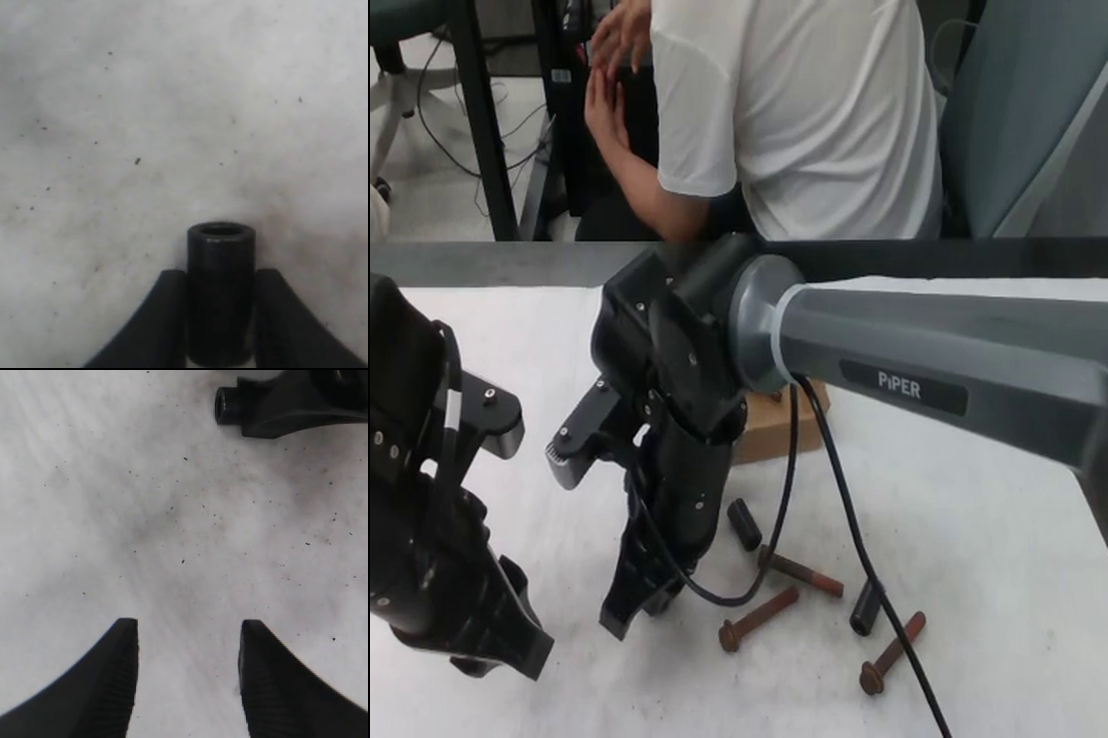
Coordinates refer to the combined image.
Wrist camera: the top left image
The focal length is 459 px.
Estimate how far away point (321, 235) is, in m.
0.125
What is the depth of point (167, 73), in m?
0.123
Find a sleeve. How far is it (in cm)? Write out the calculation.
Location: (221, 290)
Edge pixels: (221, 222), (221, 367)
Size in pixels = 367 - 222 = 145 px
Real size ≈ 3.5 cm
Distance = focal length * real size / size in pixels = 459 * 3.5 / 145 = 11.1 cm
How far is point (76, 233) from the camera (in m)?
0.129
